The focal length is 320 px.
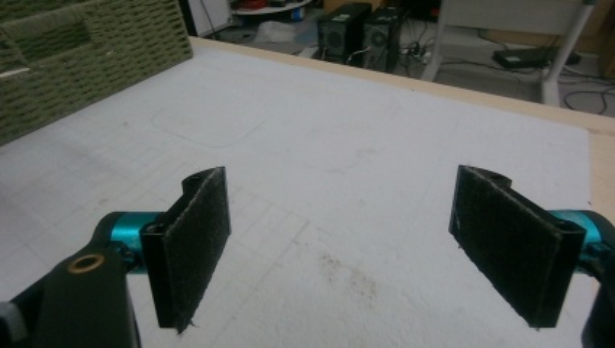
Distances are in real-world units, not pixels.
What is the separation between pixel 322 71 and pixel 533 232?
0.449 metres

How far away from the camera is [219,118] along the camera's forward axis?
0.403 m

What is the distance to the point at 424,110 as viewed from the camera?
1.267 feet

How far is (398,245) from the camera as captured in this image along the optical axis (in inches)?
9.64

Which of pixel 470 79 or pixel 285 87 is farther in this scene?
pixel 470 79

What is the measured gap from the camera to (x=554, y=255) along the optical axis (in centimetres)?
6.3

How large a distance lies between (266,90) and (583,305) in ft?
1.314

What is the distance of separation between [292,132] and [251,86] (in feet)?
0.470

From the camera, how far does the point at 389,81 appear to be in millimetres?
468

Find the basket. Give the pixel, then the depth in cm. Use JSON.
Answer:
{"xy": [87, 50], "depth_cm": 42.7}

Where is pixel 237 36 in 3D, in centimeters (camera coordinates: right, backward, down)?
(-58.8, -264.3, -114.9)

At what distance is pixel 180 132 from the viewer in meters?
0.383

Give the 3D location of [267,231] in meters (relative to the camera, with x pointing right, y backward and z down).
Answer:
(-0.033, -0.262, 0.048)

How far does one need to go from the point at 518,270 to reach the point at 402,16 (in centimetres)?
199.3

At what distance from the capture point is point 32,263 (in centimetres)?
25.2

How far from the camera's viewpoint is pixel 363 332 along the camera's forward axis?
0.650 feet

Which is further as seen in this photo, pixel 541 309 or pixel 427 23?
pixel 427 23

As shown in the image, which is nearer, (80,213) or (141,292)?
(141,292)
